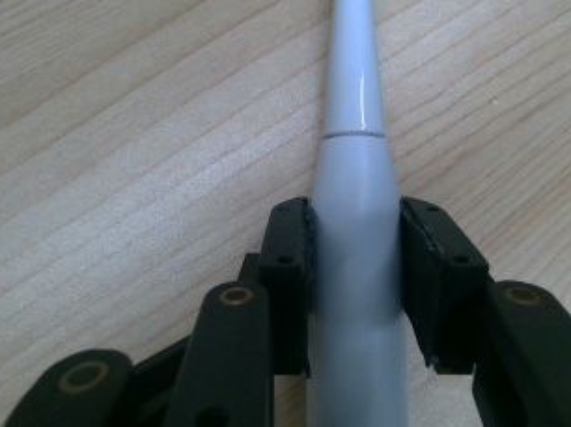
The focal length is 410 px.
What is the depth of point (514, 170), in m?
0.118
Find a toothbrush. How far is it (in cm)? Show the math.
Location: (355, 172)
Edges: (314, 208), (398, 208)
Span in pixels = 398 − 314 = 84 px
Real span ≈ 1.9 cm
Depth = focal length × real span ÷ span in pixels = 410 × 1.9 ÷ 84 = 9.3 cm
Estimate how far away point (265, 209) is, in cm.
11.2
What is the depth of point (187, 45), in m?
0.110
